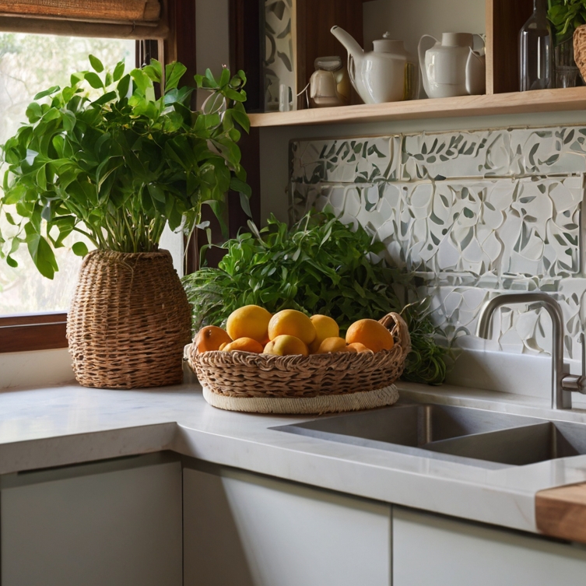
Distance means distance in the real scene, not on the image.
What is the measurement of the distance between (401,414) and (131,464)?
0.54 m

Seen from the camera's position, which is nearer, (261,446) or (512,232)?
(261,446)

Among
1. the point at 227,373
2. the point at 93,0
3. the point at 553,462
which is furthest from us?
the point at 93,0

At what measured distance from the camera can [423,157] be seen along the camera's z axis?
236cm

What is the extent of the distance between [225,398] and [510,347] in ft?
2.00

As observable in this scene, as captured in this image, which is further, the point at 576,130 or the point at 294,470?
the point at 576,130

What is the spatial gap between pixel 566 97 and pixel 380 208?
0.70 metres

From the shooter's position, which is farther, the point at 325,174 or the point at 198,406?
the point at 325,174

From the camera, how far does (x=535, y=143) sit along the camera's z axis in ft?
7.02

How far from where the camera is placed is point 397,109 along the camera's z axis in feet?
6.93

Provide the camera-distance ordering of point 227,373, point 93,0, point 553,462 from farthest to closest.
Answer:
1. point 93,0
2. point 227,373
3. point 553,462

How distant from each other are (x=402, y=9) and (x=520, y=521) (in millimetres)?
1400

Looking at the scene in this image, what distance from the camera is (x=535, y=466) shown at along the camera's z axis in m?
1.53

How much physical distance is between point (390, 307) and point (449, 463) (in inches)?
32.4

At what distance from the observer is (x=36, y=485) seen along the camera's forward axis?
69.5 inches

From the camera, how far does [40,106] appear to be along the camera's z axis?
219 centimetres

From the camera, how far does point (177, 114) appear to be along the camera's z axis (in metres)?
2.23

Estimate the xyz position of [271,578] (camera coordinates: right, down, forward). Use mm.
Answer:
(-34, 467, 1751)

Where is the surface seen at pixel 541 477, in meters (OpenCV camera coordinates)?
(0.34, 0.25, 1.47)

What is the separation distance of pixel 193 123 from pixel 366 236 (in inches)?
18.4

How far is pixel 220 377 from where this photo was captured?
2016 mm

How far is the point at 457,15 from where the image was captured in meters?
2.29

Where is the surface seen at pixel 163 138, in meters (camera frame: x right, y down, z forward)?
(-0.27, -0.32, 2.20)
